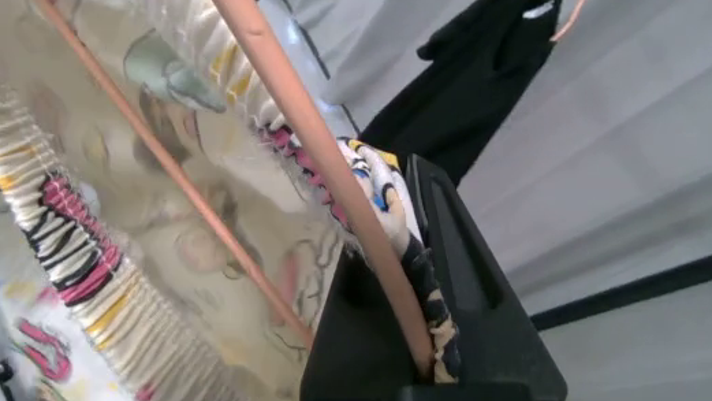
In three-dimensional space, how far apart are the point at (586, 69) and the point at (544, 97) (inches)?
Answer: 4.7
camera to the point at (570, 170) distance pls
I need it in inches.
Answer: 42.2
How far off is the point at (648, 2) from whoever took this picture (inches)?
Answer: 34.5
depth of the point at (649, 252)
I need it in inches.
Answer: 38.8
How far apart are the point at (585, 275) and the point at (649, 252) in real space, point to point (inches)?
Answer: 6.5
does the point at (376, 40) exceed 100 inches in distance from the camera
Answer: No
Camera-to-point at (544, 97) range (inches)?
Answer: 42.3
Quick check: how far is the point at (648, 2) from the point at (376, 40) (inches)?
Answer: 31.4
